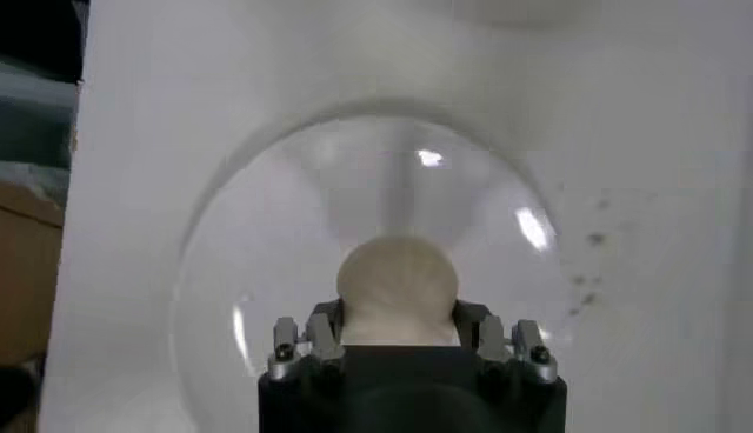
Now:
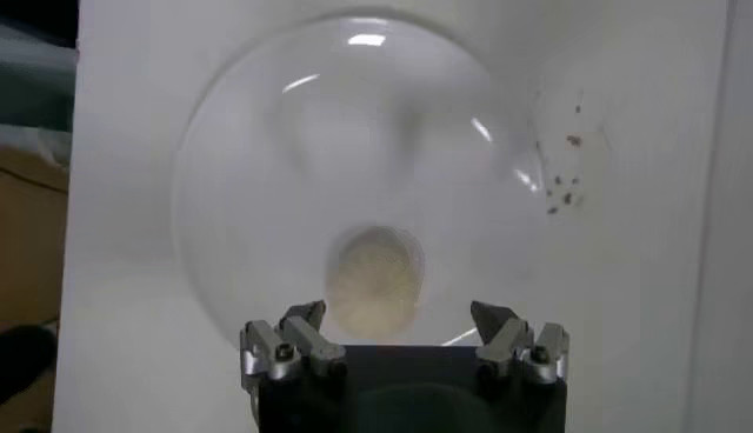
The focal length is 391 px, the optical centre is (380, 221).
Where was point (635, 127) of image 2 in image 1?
[660, 224]
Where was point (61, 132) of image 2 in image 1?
[53, 168]
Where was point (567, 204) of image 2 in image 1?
[589, 303]
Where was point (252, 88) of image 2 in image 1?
[263, 188]
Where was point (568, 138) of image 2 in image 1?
[591, 235]
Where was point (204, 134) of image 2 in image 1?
[209, 237]
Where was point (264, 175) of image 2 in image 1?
[272, 277]
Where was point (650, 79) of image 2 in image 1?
[675, 174]
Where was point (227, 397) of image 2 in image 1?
out of view
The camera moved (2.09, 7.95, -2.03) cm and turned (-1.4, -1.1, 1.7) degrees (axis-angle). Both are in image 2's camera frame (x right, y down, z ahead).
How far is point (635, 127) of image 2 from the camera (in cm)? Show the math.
In image 1: (660, 224)
Lens distortion: small
With the camera's turn undone = (660, 224) rotated by (1.4, 1.1, -1.7) degrees = (671, 206)
Shift in y = 206 - 127 = 79 px
Pixels from centre = 206 - 221 = -15 px
Depth = (focal length × move down - pixels from centre × move ahead) / shift = (391 × 7.95 - (-15) × (-2.03)) / 79 = (3108.45 - 30.45) / 79 = 3078 / 79 = 39.0 cm
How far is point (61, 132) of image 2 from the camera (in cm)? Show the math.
In image 1: (53, 168)
Lens distortion: small
With the camera's turn undone = (53, 168) rotated by (1.4, 1.1, -1.7) degrees = (63, 169)
Shift in y = 169 - 132 = 37 px
Pixels from centre = 169 - 221 = -52 px
Depth = (focal length × move down - pixels from centre × move ahead) / shift = (391 × 7.95 - (-52) × (-2.03)) / 37 = (3108.45 - 105.56) / 37 = 3002.89 / 37 = 81.2 cm
